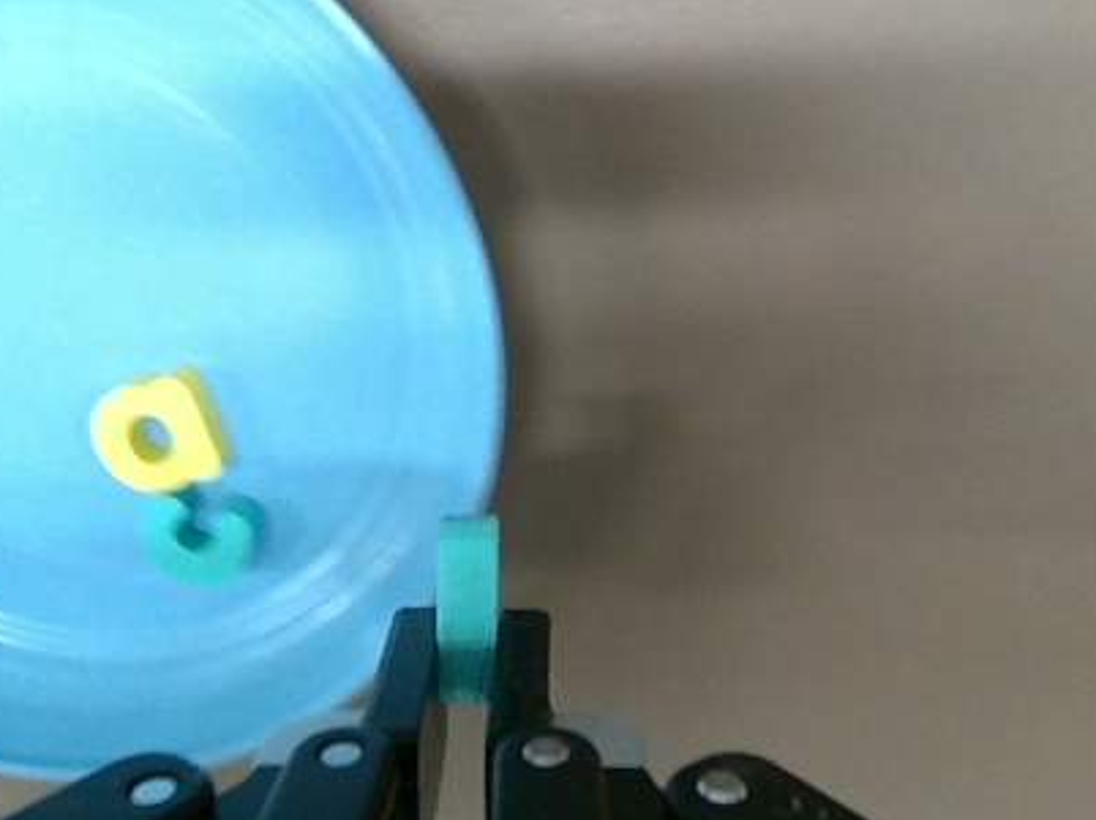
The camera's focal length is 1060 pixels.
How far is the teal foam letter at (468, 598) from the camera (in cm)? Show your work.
True size: about 2.7 cm
Endpoints: (468, 518), (468, 704)
Size in pixels = 704 - 518 = 186 px
Depth = focal length * true size / size in pixels = 1060 * 2.7 / 186 = 15.4 cm
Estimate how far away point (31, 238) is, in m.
0.221
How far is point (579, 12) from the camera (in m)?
0.206
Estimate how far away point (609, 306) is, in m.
0.222
